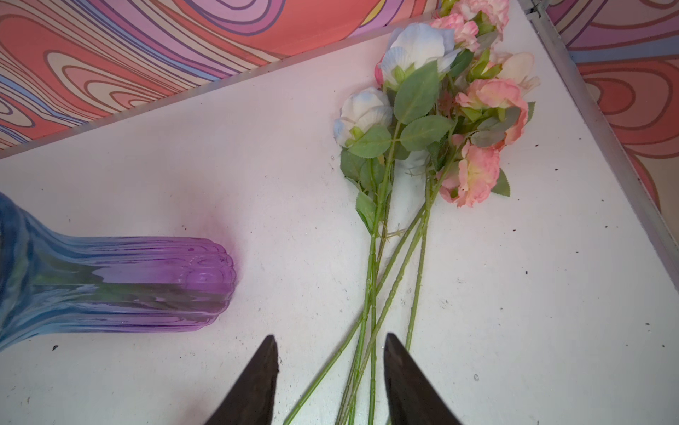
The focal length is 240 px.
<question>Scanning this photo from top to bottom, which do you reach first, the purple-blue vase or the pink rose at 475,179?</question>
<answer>The pink rose.</answer>
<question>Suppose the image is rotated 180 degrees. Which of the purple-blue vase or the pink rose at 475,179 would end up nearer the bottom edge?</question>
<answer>The pink rose.</answer>
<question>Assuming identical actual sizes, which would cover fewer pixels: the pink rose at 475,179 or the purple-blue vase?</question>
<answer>The pink rose.</answer>
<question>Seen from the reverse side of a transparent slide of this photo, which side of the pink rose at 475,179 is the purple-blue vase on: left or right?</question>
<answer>Right.</answer>
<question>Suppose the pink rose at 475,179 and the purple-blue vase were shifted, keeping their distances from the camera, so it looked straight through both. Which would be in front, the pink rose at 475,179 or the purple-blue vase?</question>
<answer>The purple-blue vase.</answer>
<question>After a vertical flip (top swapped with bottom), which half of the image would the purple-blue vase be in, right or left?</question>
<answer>Left.</answer>
